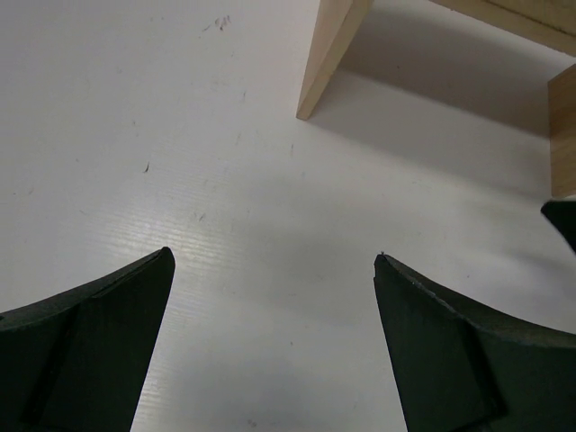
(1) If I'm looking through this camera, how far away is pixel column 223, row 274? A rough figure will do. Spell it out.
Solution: thirty-seven centimetres
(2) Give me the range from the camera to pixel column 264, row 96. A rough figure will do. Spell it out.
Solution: forty-three centimetres
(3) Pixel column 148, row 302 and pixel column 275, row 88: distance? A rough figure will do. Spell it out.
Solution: thirty-seven centimetres
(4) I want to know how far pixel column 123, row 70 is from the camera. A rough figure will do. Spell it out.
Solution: forty centimetres
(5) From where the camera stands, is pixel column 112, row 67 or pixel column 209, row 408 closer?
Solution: pixel column 209, row 408
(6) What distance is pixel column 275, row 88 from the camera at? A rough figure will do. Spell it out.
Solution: forty-four centimetres
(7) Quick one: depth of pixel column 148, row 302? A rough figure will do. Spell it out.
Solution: twelve centimetres
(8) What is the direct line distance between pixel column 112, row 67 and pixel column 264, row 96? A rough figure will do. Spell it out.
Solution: eighteen centimetres
